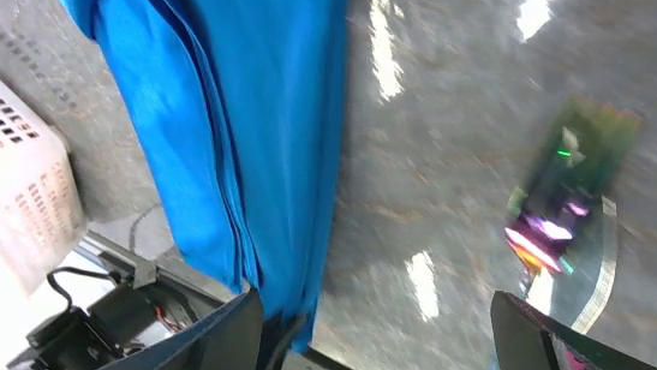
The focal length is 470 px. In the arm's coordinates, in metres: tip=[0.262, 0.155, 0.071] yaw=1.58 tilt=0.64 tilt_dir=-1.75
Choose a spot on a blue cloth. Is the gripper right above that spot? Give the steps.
Blue cloth: at (222, 41)
Going straight down, the gripper lands at: (468, 204)
Error right in the picture ≈ -0.122 m
Error up in the picture ≈ 0.040 m
Picture right, in the arm's axes = (cos(yaw), sin(yaw)) = (cos(1.58), sin(1.58)) = (-0.009, 1.000)
Picture up, in the arm's axes = (-sin(yaw), cos(yaw)) = (-1.000, -0.009)
Move = error right × picture right + error up × picture up = -0.122 × (-0.009, 1.000) + 0.040 × (-1.000, -0.009) = (-0.039, -0.122) m
Target = tip + move = (0.262, 0.155) + (-0.039, -0.122) = (0.223, 0.033) m
Length of the move = √((-0.039)² + (-0.122)²) = 0.128 m
Lined up (within 0.02 m)? 0.128 ≥ 0.02, so no
